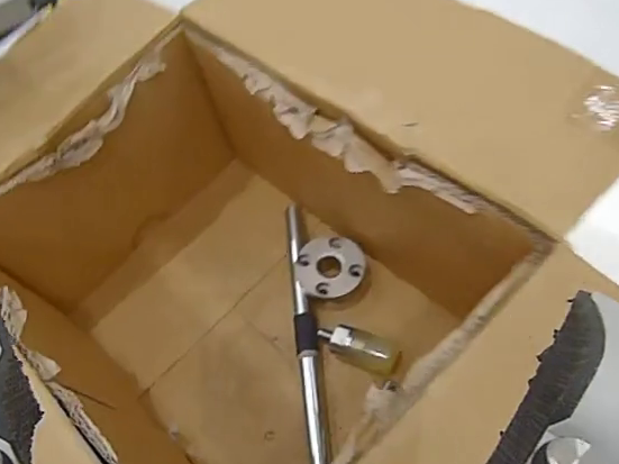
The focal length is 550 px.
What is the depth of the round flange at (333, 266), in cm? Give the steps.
True size ≈ 5.6 cm
Edges: (296, 272), (365, 262)
Apparent size = sqrt((365 - 296)^2 + (272 - 262)^2) = 70 px
Depth = focal length * true size / apparent size = 550 * 5.6 / 70 = 44.0 cm
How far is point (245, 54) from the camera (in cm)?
36.3
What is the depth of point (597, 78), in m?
0.30
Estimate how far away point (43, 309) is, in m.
0.44
